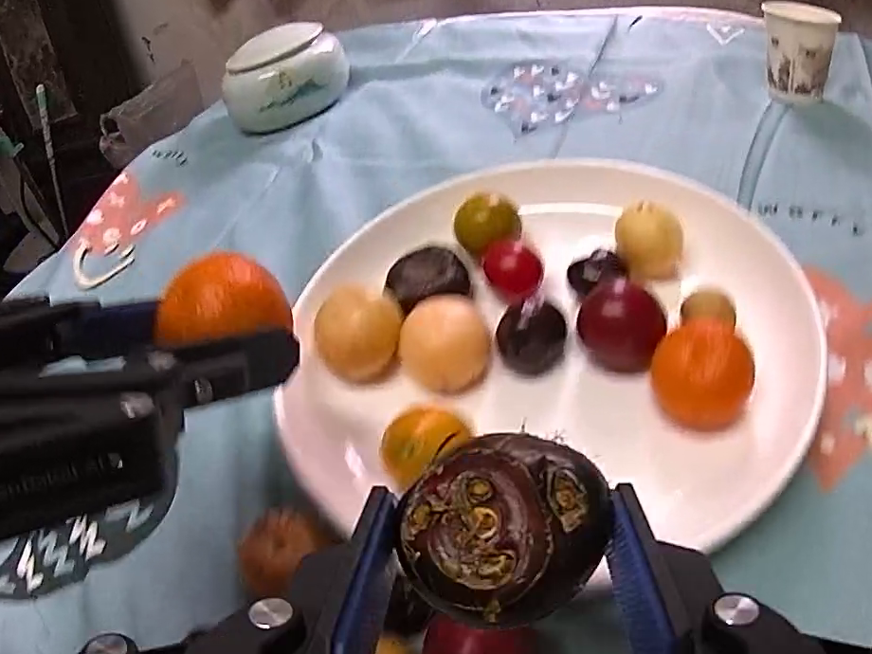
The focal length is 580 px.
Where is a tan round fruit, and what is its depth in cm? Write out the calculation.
Pixel: (358, 322)
Opposite edges: (343, 379), (368, 289)
Apparent size = sqrt((368 - 343)^2 + (379 - 289)^2) = 93 px
Physical size: about 4.5 cm
Distance = focal length * physical size / apparent size = 580 * 4.5 / 93 = 28.1 cm
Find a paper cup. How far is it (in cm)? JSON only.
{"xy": [800, 31], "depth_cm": 38.4}
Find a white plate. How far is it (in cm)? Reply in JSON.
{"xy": [700, 485], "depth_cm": 22.3}
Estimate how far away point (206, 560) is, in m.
0.236
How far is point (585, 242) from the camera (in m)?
0.326
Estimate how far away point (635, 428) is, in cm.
24.9
